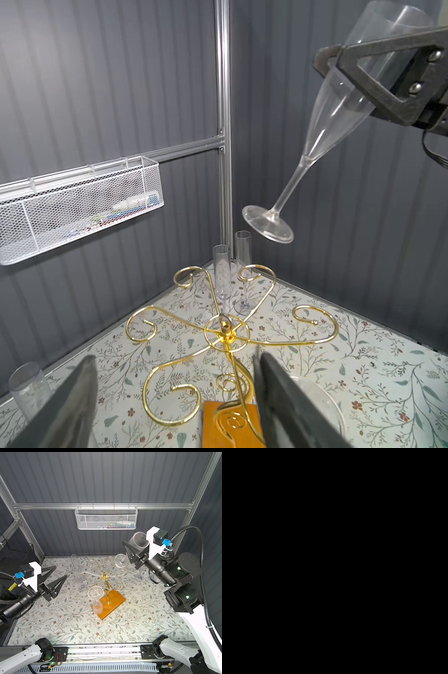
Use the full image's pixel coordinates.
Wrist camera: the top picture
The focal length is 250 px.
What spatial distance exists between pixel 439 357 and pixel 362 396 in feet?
0.77

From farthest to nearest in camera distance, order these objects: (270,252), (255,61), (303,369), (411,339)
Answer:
(270,252)
(255,61)
(411,339)
(303,369)

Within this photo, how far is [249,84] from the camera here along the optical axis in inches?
33.56

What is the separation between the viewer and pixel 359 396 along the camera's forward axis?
0.60 m

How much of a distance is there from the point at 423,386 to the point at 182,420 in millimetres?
521

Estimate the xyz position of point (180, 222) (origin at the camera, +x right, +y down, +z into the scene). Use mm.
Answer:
(-163, -4, 909)

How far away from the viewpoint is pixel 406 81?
0.792 ft

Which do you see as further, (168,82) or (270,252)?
(270,252)

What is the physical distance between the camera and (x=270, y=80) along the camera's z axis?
80.6cm

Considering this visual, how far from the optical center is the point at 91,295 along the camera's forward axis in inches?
26.98

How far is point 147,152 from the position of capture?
0.73 meters

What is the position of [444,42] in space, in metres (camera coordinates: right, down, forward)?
(0.158, -0.125, 0.220)

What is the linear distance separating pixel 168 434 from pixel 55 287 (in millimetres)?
424

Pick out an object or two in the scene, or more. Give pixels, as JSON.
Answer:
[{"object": "wine glass rack", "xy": [225, 329]}]

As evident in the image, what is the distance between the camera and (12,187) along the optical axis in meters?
0.46

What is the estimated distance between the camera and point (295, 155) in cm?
83.8

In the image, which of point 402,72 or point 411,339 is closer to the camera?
point 402,72

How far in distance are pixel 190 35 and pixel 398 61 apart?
70.2 cm
